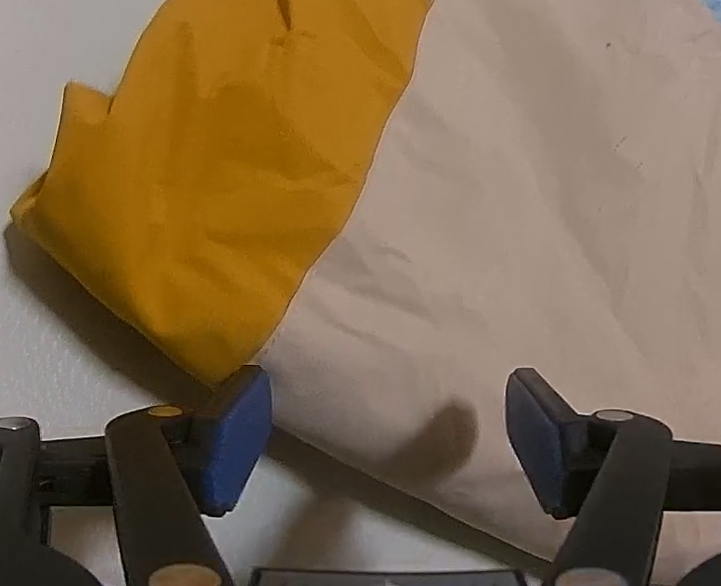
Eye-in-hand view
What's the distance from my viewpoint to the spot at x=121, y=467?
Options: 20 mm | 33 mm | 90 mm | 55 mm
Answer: 90 mm
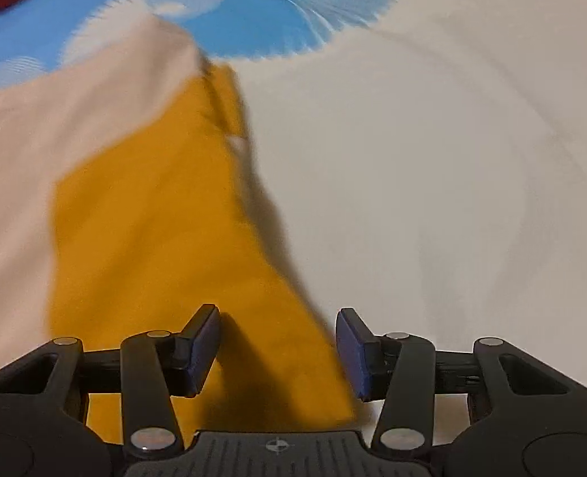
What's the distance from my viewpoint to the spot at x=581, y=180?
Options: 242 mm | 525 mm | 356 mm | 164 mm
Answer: 242 mm
